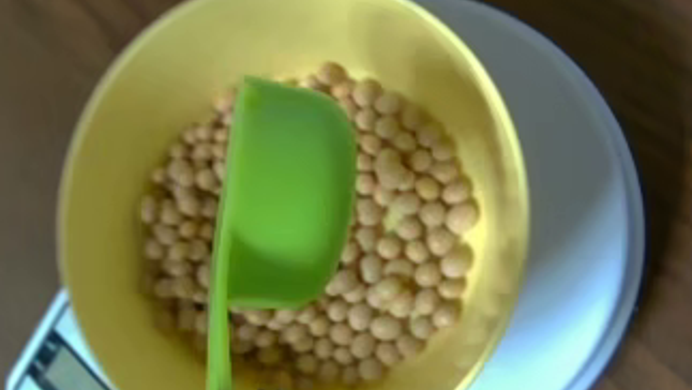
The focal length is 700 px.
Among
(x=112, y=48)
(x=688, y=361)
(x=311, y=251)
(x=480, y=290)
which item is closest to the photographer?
(x=311, y=251)

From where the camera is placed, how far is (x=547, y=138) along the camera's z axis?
19.5cm

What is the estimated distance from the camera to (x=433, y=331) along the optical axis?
0.191 meters

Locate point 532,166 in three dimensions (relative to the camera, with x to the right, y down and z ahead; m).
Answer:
(0.047, -0.007, 0.195)

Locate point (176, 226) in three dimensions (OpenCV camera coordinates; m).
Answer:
(-0.050, 0.009, 0.200)

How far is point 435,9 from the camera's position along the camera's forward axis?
21.1 cm

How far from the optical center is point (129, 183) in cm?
19.8

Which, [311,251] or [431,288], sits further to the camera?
[431,288]

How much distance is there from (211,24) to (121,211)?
59mm

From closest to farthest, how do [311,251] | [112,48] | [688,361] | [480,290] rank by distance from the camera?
[311,251] → [480,290] → [688,361] → [112,48]

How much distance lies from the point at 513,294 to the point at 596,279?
5.2cm

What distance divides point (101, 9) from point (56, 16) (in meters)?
0.024

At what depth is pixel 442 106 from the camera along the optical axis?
0.624 ft

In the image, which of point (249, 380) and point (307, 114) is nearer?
point (307, 114)

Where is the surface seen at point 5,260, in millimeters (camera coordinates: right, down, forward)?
(-148, 28, 280)

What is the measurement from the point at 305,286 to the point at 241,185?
0.021 meters

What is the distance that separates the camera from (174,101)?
0.198m

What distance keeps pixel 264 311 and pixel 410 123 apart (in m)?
0.066

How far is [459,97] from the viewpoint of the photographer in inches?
6.93

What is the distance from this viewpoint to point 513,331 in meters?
0.192

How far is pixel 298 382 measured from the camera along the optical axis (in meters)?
0.196

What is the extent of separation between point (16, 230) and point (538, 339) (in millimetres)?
212

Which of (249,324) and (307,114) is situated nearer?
(307,114)
